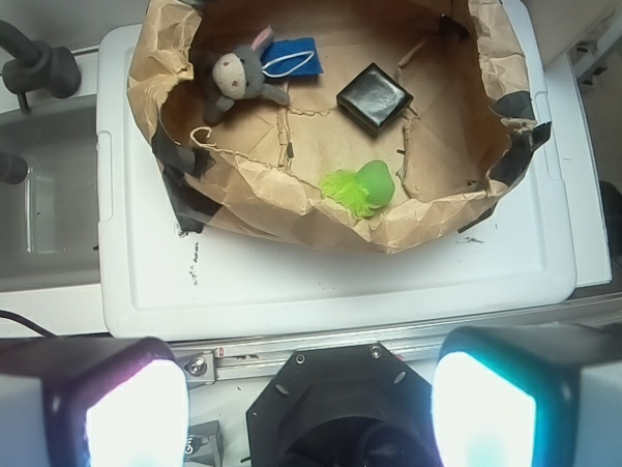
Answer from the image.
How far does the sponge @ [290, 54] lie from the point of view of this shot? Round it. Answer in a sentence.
I'd say 28 cm.
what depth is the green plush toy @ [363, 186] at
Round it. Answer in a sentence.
Its depth is about 27 cm.
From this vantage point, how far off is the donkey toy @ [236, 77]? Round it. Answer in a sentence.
The camera is 26 cm from the donkey toy @ [236, 77].
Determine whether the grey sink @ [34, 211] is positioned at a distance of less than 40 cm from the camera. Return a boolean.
True
